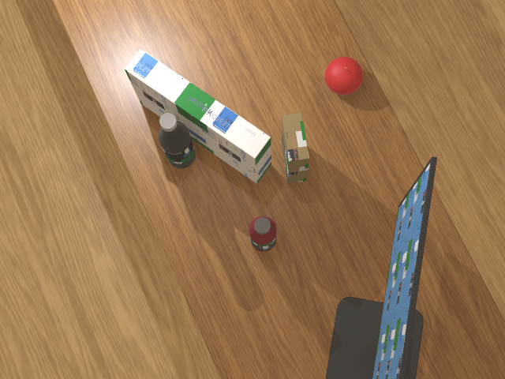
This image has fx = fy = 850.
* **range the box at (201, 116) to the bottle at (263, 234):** 0.24 metres
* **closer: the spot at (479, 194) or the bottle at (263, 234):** the bottle at (263, 234)
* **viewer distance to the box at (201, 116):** 1.57 metres
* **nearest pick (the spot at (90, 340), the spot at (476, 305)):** the spot at (476, 305)
